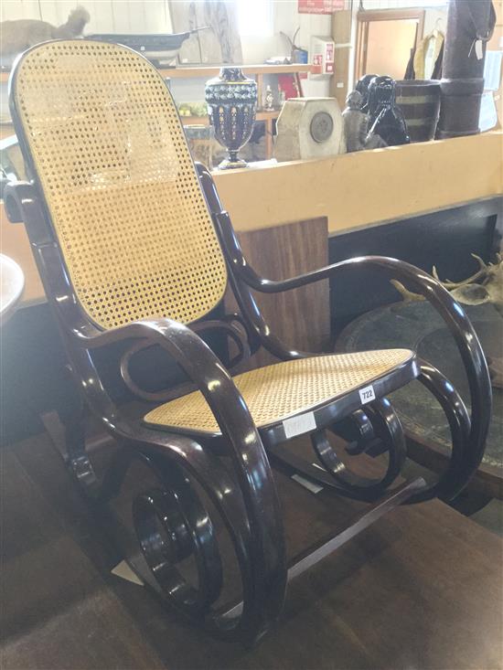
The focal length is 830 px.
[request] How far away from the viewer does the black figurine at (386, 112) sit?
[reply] Approx. 303 centimeters.
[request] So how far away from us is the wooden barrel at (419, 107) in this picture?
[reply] Approx. 320 centimeters.
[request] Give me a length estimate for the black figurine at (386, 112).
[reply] Approx. 26 centimeters.
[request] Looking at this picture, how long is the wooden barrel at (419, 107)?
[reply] Approx. 24 centimeters.
